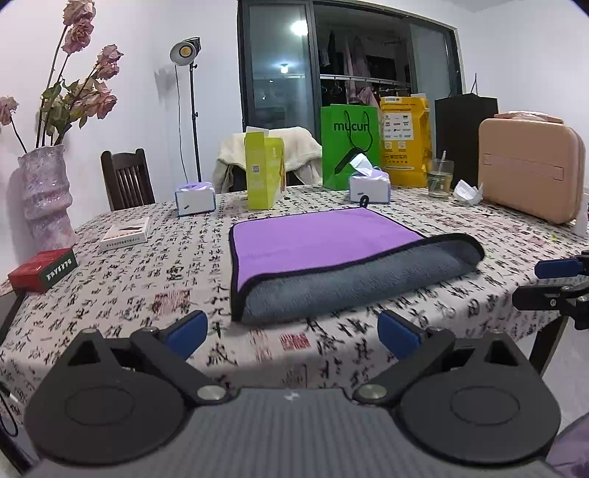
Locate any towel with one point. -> (331,250)
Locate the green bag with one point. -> (350,143)
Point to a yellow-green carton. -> (264,171)
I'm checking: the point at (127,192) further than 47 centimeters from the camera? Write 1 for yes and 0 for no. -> 1
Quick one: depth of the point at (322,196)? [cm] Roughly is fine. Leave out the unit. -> 76
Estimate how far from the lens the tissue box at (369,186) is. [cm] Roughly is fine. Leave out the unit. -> 63
